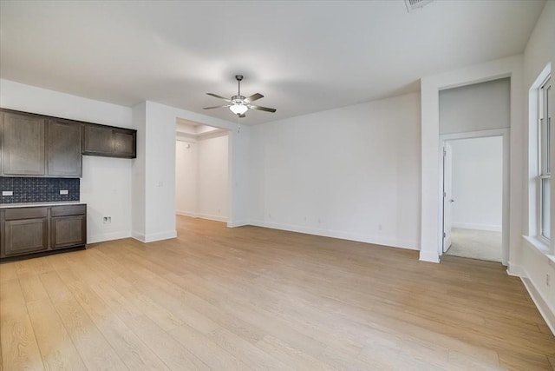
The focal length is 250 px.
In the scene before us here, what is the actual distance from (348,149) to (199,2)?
414cm

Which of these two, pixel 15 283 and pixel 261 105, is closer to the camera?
pixel 15 283

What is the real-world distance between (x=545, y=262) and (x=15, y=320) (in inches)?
200

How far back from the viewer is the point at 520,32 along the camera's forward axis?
2816mm

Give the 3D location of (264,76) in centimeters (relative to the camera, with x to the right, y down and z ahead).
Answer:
(-20, -175, 396)

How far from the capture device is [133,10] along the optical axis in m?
2.45

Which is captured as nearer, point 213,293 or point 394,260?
point 213,293

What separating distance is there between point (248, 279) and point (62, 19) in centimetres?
358

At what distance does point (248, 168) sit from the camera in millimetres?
7617

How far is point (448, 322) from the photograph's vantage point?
2.24m

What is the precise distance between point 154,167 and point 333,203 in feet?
13.4

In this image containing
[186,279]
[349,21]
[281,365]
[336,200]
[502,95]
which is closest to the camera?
[281,365]

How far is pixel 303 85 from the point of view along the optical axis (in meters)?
4.34

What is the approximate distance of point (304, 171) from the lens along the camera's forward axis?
20.8 feet

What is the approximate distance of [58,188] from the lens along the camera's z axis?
15.4 feet

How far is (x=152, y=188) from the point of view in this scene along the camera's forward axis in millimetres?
5270

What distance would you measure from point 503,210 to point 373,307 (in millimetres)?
2916

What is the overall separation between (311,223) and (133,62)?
4.82m

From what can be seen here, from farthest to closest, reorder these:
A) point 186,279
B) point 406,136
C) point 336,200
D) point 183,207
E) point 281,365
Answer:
point 183,207 → point 336,200 → point 406,136 → point 186,279 → point 281,365

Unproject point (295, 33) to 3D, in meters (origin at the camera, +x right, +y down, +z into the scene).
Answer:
(0.20, -1.73, 2.80)

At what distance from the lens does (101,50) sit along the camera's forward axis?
316 centimetres

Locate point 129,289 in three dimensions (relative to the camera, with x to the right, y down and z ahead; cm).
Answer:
(-174, 122, 288)

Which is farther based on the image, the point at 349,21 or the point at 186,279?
the point at 186,279
